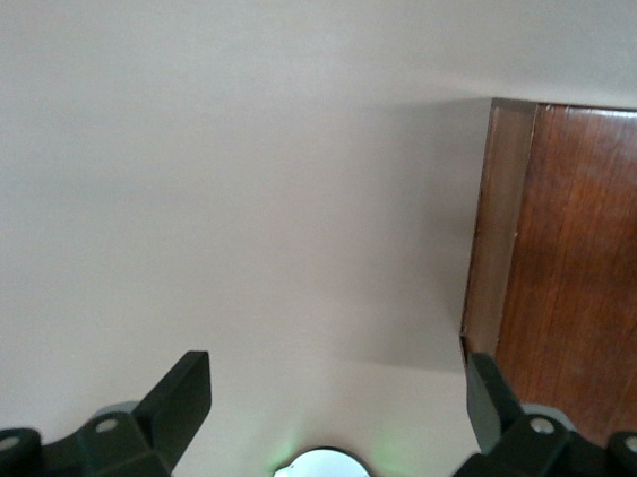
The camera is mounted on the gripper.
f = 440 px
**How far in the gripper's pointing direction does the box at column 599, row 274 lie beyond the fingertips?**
21.9 centimeters

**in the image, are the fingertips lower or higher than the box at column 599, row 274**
lower

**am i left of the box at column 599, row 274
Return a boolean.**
true

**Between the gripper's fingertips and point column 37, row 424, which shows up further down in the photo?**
point column 37, row 424

